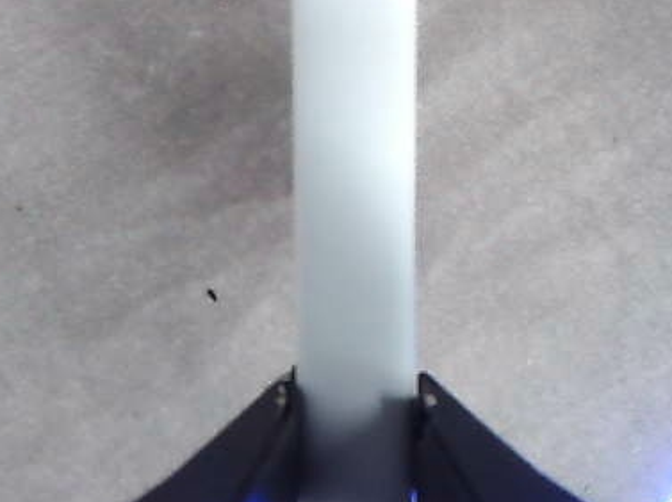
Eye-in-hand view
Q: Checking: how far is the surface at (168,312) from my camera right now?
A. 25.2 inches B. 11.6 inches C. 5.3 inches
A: B
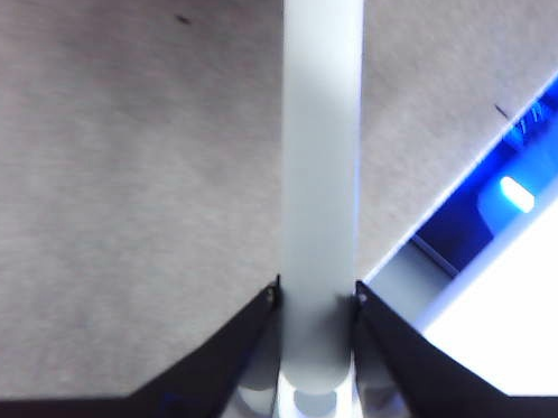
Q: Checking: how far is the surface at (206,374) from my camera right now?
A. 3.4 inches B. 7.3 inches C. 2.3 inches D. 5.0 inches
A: A
